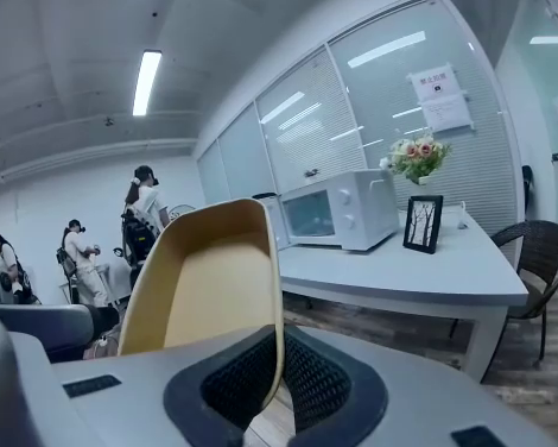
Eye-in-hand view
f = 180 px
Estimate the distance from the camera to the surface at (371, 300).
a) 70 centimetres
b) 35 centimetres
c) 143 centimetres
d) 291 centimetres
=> b) 35 centimetres
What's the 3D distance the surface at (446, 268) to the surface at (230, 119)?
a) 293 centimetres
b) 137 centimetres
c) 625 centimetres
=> a) 293 centimetres
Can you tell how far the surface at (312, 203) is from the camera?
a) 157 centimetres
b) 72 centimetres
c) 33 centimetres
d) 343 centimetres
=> b) 72 centimetres
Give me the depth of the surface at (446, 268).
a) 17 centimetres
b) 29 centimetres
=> b) 29 centimetres
